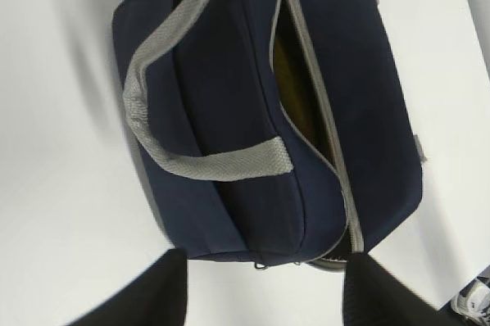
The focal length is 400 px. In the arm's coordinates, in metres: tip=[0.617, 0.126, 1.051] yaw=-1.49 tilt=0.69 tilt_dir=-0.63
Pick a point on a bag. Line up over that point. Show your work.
Bag: pixel (266, 116)
Where the gripper would land: (117, 254)
Gap right in the picture ≈ 0.046 m
Gap up in the picture ≈ 0.084 m
Picture right, in the arm's axes = (cos(yaw), sin(yaw)) = (cos(-1.49), sin(-1.49)) = (0.081, -0.997)
Picture up, in the arm's axes = (-sin(yaw), cos(yaw)) = (0.997, 0.081)
Move = gap right × picture right + gap up × picture up = 0.046 × (0.081, -0.997) + 0.084 × (0.997, 0.081) = (0.087, -0.039) m
Goal = tip + move = (0.617, 0.126) + (0.087, -0.039) = (0.704, 0.087) m
Length of the move = √(0.087² + (-0.039)²) = 0.095 m
Lined up before the move (within 0.02 m)? 0.095 ≥ 0.02, so no
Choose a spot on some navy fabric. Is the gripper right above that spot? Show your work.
Navy fabric: pixel (347, 29)
Where the gripper would land: (117, 254)
Gap right in the picture ≈ 0.104 m
Gap up in the picture ≈ 0.151 m
Picture right, in the arm's axes = (cos(yaw), sin(yaw)) = (cos(-1.49), sin(-1.49)) = (0.081, -0.997)
Picture up, in the arm's axes = (-sin(yaw), cos(yaw)) = (0.997, 0.081)
Move = gap right × picture right + gap up × picture up = 0.104 × (0.081, -0.997) + 0.151 × (0.997, 0.081) = (0.159, -0.091) m
Goal = tip + move = (0.617, 0.126) + (0.159, -0.091) = (0.776, 0.035) m
Length of the move = √(0.159² + (-0.091)²) = 0.183 m
Lined up (within 0.02 m)? 0.183 ≥ 0.02, so no
